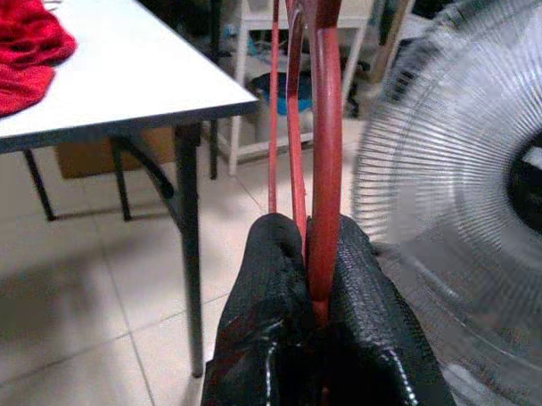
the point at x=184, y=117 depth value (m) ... 0.388
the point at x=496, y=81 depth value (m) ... 0.314
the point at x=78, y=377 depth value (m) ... 0.839
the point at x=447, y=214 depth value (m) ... 0.356
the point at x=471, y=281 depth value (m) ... 0.348
